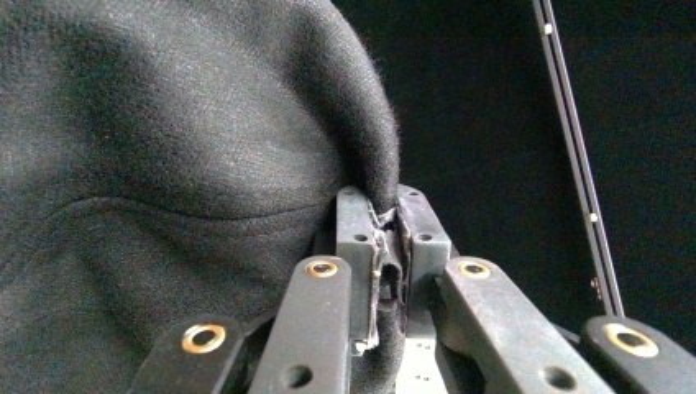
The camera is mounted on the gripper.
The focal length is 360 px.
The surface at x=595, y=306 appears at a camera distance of 38.4in.
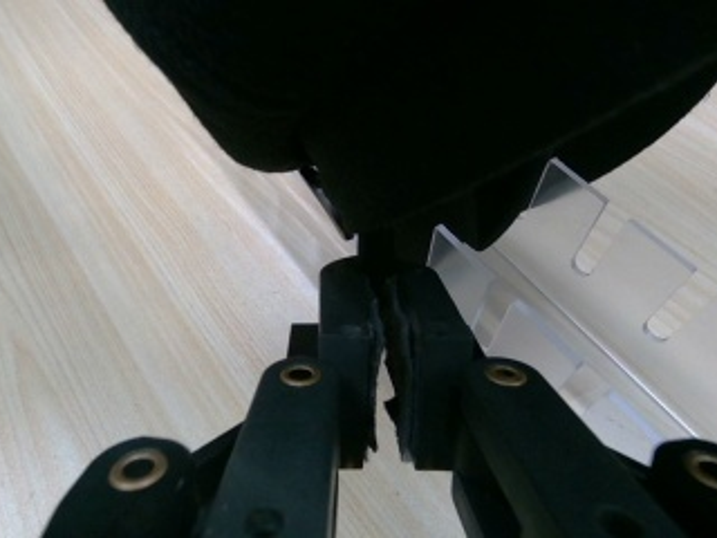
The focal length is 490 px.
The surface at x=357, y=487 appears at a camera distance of 7.6in.
